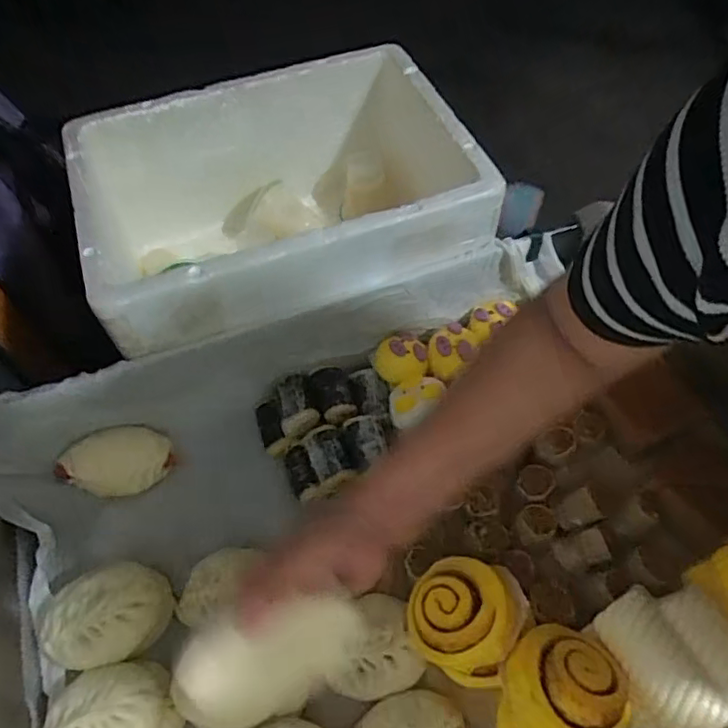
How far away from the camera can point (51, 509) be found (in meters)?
0.645

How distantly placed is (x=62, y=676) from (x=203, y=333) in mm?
365

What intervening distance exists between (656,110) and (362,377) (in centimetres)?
46.6

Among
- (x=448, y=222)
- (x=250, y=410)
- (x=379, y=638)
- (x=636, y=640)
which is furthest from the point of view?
(x=250, y=410)

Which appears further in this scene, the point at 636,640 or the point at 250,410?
the point at 250,410

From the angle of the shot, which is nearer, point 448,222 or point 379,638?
point 379,638

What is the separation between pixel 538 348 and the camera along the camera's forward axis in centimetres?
45.1

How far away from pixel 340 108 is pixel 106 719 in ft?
2.542

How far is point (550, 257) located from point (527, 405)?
0.341 m

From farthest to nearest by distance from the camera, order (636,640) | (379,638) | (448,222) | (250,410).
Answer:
(250,410) > (448,222) > (379,638) > (636,640)

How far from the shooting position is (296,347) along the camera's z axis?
2.304ft

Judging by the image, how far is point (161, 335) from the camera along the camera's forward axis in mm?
625

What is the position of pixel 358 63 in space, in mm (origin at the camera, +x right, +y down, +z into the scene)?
(-8, -418, 824)

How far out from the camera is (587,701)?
480mm

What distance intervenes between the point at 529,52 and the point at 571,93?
0.365 ft

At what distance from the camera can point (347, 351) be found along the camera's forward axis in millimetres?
737

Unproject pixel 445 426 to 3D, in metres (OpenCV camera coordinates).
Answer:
(0.062, 0.047, 0.450)

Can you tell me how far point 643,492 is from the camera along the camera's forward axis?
0.630 meters

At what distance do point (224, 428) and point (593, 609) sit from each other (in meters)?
0.462

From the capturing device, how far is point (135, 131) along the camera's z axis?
30.53 inches

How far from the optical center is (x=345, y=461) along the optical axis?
0.656 meters

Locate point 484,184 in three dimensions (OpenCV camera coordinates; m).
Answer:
(0.130, -0.194, 0.641)

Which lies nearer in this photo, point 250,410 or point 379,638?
point 379,638
